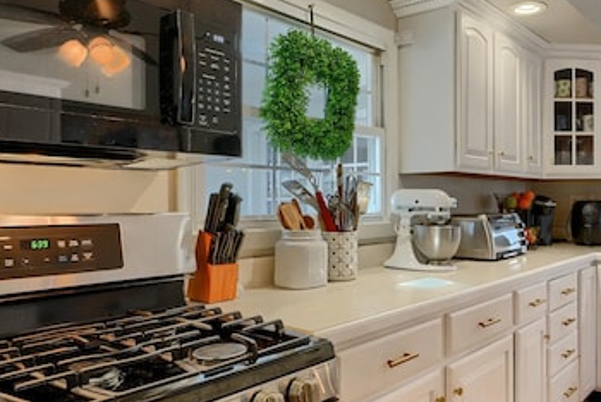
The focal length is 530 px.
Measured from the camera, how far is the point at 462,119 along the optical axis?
2.36m

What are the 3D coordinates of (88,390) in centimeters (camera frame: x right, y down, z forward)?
(-30, 28, 84)

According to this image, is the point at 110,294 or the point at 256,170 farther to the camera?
the point at 256,170

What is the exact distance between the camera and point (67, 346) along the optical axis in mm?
1067

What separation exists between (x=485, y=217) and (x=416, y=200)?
464 millimetres

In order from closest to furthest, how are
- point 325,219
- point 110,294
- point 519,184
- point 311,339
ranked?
1. point 311,339
2. point 110,294
3. point 325,219
4. point 519,184

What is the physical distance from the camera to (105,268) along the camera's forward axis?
1.31 metres

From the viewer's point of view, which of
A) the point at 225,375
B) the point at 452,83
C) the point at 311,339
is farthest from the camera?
the point at 452,83

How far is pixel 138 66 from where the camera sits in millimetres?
1149

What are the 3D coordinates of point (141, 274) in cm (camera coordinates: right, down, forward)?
(-37, 18, 137)

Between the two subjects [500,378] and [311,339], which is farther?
[500,378]

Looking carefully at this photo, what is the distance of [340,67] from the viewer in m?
2.06

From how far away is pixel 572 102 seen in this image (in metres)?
3.05

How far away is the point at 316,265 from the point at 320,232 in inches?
4.7

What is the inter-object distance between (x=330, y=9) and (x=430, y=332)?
1.40m

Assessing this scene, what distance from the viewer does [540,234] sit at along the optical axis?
3.11m

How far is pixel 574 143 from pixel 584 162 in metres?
0.13

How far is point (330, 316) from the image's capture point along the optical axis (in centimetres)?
133

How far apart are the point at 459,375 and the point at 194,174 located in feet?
3.47

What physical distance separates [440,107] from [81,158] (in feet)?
5.28

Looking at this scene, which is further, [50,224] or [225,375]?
[50,224]

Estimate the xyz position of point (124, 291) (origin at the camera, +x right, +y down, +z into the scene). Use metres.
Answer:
(-0.40, 0.21, 1.34)

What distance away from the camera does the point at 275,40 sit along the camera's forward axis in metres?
1.95
